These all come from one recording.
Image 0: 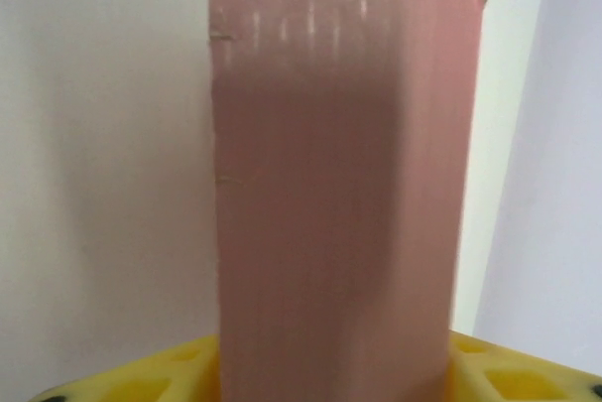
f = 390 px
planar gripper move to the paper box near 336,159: 0.2 cm right; 5.3 cm up
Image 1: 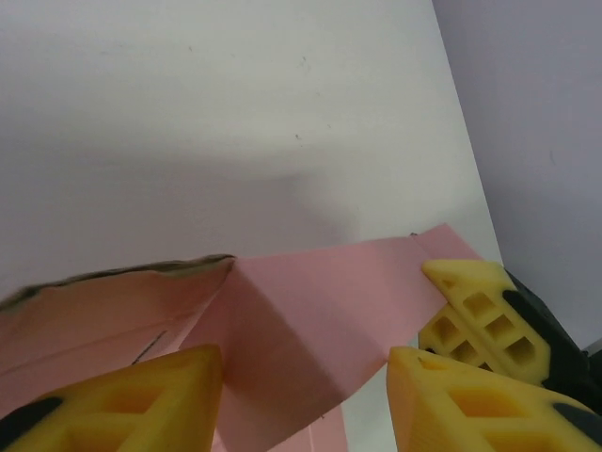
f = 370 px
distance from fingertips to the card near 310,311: 1.3 cm
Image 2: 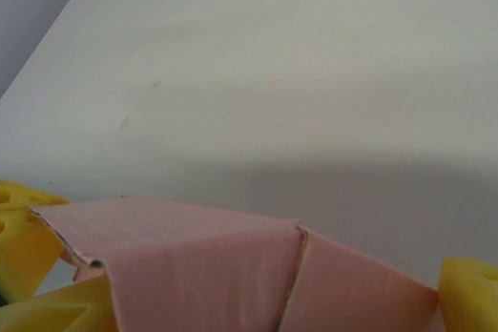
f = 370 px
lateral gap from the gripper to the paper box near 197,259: 1.7 cm left
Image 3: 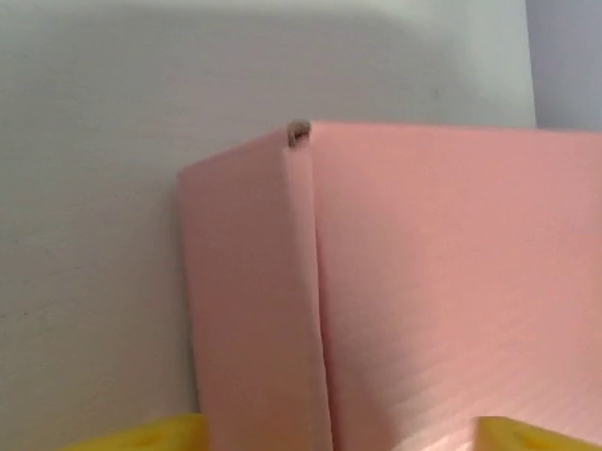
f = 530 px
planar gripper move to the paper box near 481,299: 2.9 cm right; 1.3 cm up
